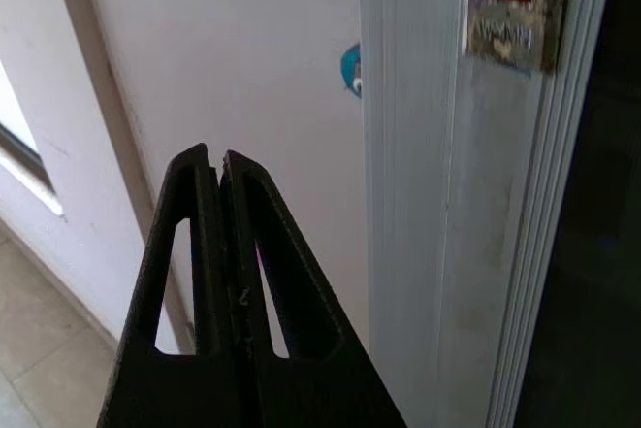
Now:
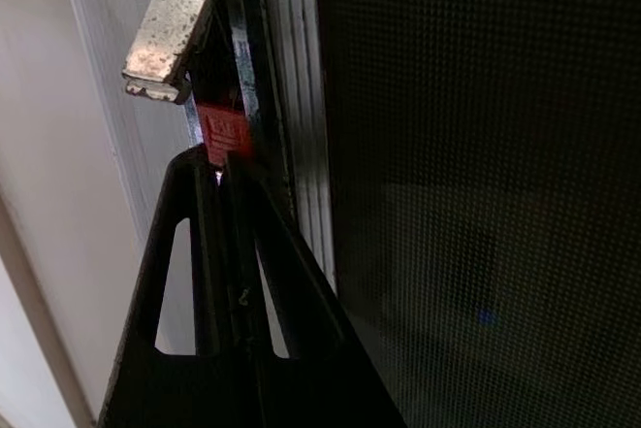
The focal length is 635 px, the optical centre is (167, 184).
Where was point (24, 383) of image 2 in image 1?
[123, 284]
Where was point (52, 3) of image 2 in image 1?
out of view
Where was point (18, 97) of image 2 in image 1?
[154, 2]
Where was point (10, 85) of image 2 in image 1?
out of view
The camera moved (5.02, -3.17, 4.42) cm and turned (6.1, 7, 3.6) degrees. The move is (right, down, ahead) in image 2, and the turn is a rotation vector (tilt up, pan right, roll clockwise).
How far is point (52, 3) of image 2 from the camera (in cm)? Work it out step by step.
In image 1: out of view, so can't triangulate
Depth ≈ 57.4 cm
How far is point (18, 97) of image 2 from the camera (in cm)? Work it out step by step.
In image 1: (154, 2)
Lens distortion: small
Without the rotation = (154, 2) rotated by (-6.1, -7, -3.6) degrees = (68, 75)
Disparity in x = 68 - 18 = 50 px
Pixels from centre = 68 - 167 = -99 px
Depth = (focal length · move right - pixels from centre · move ahead) / disparity = (635 · 5.02 - (-99) · 4.42) / 50 = (3187.7 - (-437.58)) / 50 = 3625.28 / 50 = 72.5 cm
